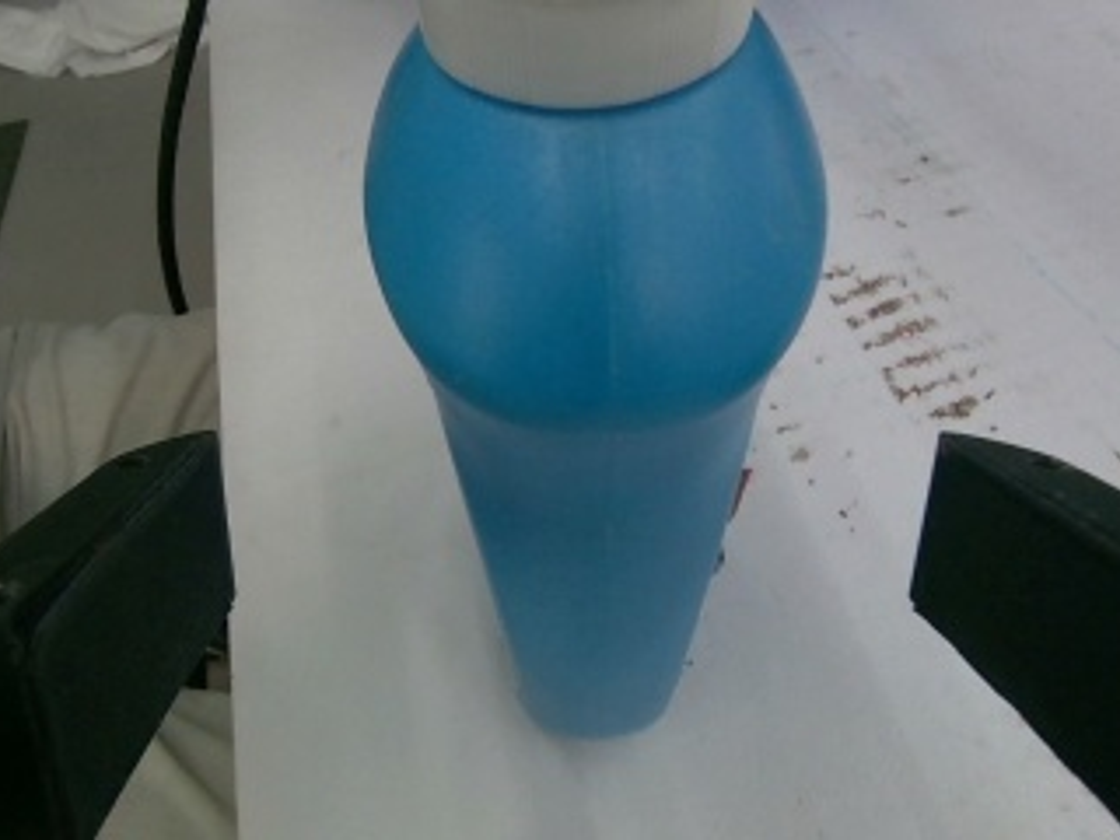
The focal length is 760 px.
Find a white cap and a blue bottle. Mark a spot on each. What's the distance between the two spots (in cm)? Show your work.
White cap: pixel (554, 54), depth ≈ 6.2 cm
Blue bottle: pixel (596, 236), depth ≈ 6.8 cm
Offset in the image plane ≈ 1.4 cm
Depth offset = 6.8 - 6.2 = 0.6 cm
Total distance = √(offset in the image plane² + depth offset²) = √(1.4² + 0.6²) = 1.5 cm
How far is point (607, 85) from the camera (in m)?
0.064
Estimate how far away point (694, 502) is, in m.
0.098
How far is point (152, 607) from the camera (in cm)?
7.6
